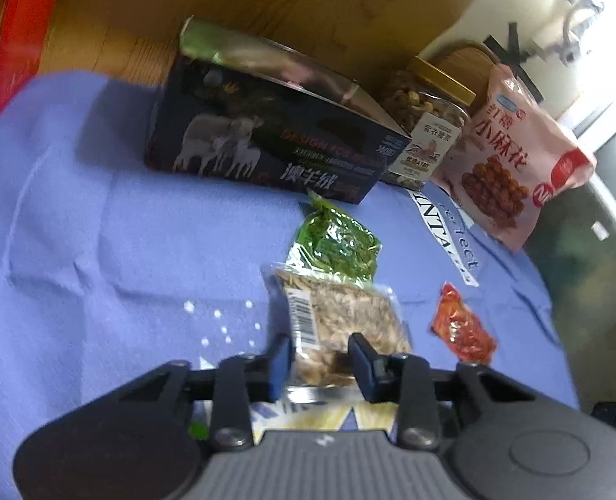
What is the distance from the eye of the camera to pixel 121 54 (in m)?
0.23

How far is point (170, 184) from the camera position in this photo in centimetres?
18.8

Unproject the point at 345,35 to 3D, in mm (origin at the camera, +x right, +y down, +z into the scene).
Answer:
(38, -241, 296)

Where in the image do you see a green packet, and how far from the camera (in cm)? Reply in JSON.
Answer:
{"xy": [338, 244], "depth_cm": 22.8}

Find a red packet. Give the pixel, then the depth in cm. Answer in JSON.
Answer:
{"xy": [462, 329], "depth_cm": 25.2}

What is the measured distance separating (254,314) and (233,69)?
13.8 centimetres

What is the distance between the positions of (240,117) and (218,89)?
0.081 feet

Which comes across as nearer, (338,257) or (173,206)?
(173,206)

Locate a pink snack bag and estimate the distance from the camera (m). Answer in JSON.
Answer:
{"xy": [513, 167], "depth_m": 0.377}

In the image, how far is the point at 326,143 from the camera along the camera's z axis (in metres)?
0.23

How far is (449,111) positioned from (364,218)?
167 mm

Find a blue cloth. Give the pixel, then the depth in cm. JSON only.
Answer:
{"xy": [82, 252], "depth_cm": 12.8}

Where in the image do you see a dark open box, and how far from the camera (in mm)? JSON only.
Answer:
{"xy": [274, 145], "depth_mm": 211}

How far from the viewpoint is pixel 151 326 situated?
0.423 ft

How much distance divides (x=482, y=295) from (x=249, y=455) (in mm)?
331

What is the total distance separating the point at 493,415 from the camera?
5.8cm

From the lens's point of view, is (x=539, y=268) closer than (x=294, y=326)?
No

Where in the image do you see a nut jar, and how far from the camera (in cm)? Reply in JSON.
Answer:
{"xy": [428, 116], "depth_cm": 30.6}

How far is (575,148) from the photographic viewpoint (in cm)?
34.0

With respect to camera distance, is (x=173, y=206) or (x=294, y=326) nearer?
(x=294, y=326)

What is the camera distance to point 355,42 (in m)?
0.31

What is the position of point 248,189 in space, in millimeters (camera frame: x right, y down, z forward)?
(-44, -45, 227)

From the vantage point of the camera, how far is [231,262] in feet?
0.58
